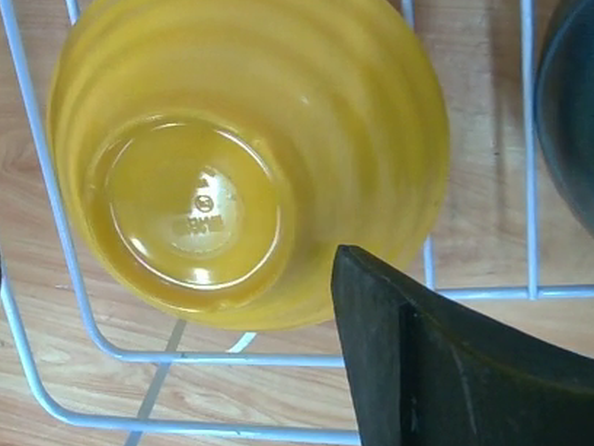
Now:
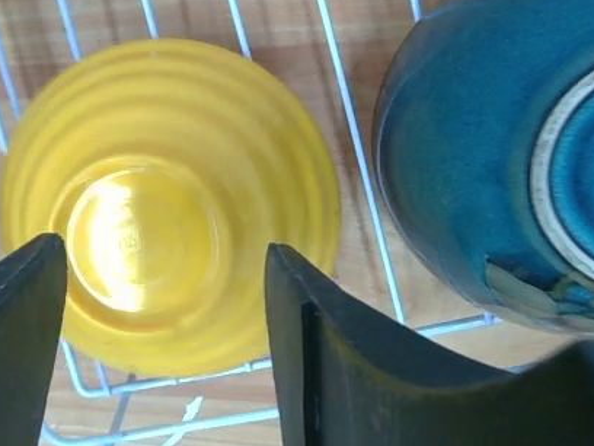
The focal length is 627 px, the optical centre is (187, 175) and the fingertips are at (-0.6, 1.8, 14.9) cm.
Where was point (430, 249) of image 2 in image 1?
[593, 201]
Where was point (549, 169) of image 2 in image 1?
out of view
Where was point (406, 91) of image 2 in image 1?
out of view
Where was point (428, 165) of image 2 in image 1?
out of view
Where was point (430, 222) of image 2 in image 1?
out of view
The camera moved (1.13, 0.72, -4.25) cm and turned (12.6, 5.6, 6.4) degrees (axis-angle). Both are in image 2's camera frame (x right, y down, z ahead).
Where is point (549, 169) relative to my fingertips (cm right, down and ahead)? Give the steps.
Same point in image 1: out of view, so can't triangulate
Estimated depth: about 15.1 cm
Right of the camera = (x - centre x) * depth / focal length = (549 - 187) * 15.1 / 627 = 8.7 cm
Down from the camera = (y - centre y) * depth / focal length = (169 - 175) * 15.1 / 627 = -0.1 cm
Offset = (right, down, depth) - fingertips = (8.7, -0.1, 15.1) - (-0.6, 1.8, 14.9) = (9.3, -1.9, 0.2) cm
Between the fingers? no
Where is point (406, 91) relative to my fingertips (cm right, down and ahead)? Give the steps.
Same point in image 1: out of view, so can't triangulate
Estimated depth: about 19.4 cm
Right of the camera = (x - centre x) * depth / focal length = (406 - 187) * 19.4 / 627 = 6.8 cm
Down from the camera = (y - centre y) * depth / focal length = (91 - 175) * 19.4 / 627 = -2.6 cm
Offset = (right, down, depth) - fingertips = (6.8, -2.6, 19.4) - (-0.6, 1.8, 14.9) = (7.4, -4.4, 4.5) cm
Between the fingers? no
